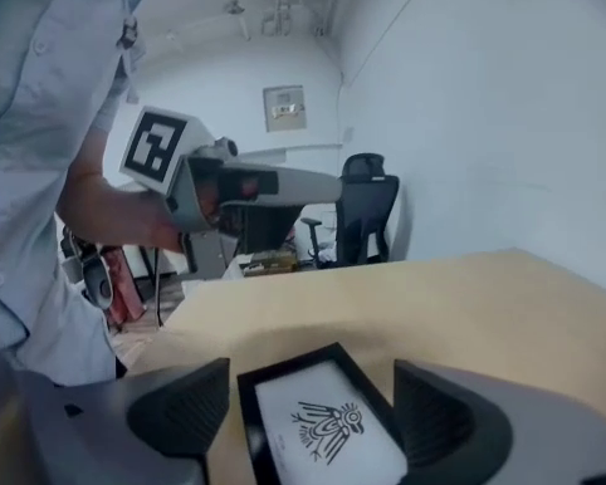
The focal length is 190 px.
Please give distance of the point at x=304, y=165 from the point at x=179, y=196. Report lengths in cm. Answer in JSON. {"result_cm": 210.6}
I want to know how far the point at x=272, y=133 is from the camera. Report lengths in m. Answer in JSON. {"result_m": 1.955}
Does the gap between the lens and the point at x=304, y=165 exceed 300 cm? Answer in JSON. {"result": false}
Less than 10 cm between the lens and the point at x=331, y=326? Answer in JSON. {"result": false}
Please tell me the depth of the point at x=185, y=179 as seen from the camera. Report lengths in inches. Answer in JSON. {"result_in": 5.0}
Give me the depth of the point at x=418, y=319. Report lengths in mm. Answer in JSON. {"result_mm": 216}
